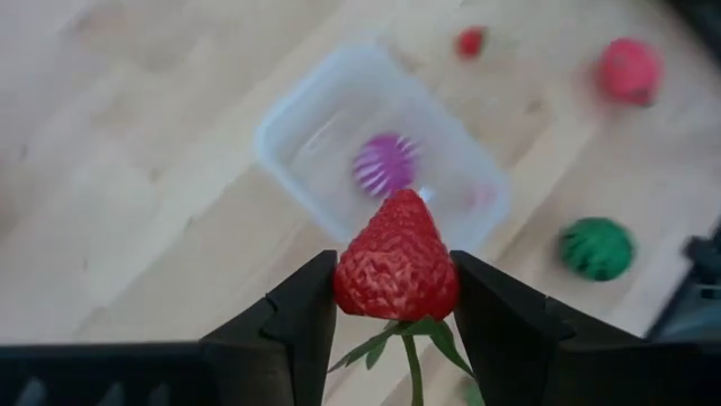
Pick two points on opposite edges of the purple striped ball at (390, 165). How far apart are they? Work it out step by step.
Actual size: about 5.2 cm
Opposite edges: (354, 165), (415, 165)
Size in pixels = 415 - 354 = 61 px
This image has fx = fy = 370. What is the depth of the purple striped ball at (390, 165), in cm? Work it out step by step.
Depth = focal length * actual size / size in pixels = 370 * 5.2 / 61 = 31.5 cm
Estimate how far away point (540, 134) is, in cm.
38.0
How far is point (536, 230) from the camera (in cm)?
37.1
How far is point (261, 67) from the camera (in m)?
0.331
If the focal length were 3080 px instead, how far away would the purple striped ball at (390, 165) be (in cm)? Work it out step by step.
Depth = focal length * actual size / size in pixels = 3080 * 5.2 / 61 = 262.6 cm
